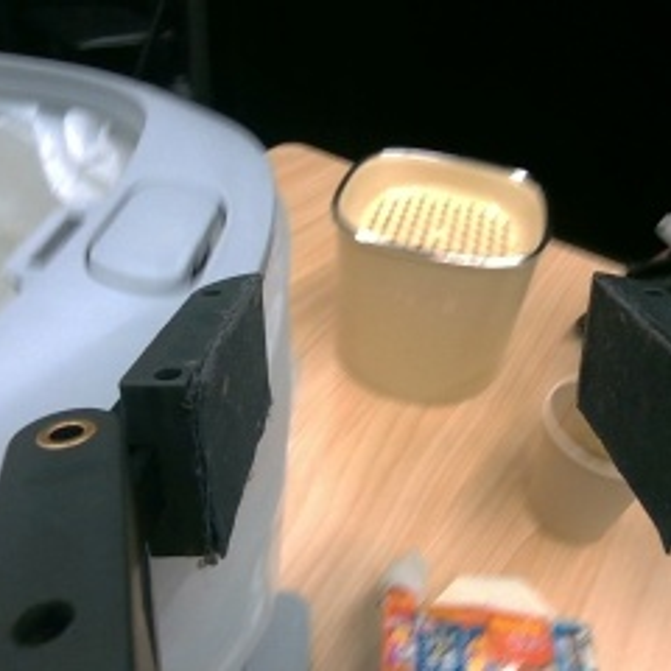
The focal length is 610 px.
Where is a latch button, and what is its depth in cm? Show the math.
Location: (146, 230)
Endpoints: (99, 229), (212, 245)
Size in pixels = sqrt((212 - 99)^2 + (245 - 229)^2) = 114 px
Actual size: about 2.2 cm
Distance = focal length * actual size / size in pixels = 610 * 2.2 / 114 = 11.8 cm
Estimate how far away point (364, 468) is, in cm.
39.6
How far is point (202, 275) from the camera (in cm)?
12.2
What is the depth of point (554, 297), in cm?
57.8
